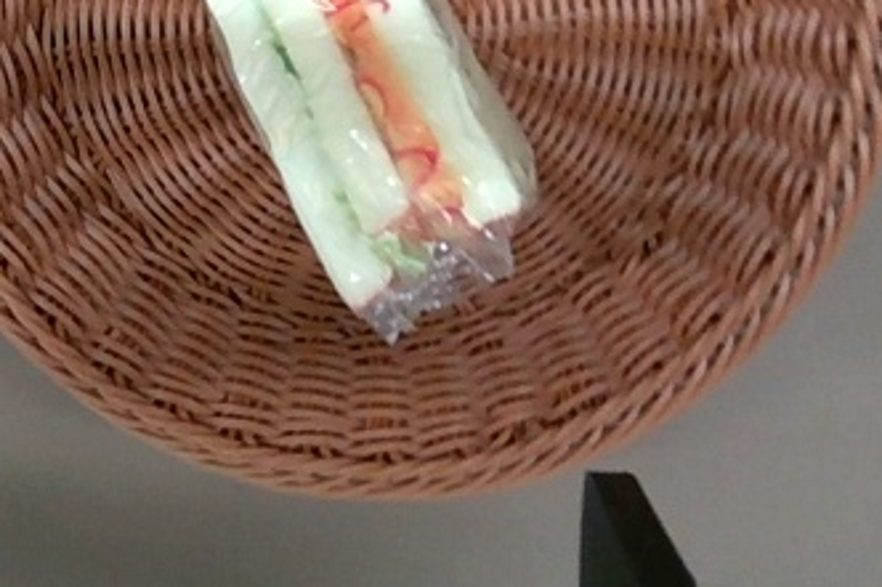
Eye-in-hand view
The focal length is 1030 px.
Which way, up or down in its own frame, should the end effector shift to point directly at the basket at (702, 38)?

up

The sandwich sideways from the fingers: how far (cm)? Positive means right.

0.8

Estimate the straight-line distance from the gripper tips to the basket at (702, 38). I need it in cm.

22.1

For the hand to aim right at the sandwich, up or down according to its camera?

up

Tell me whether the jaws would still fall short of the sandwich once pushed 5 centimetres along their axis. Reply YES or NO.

YES

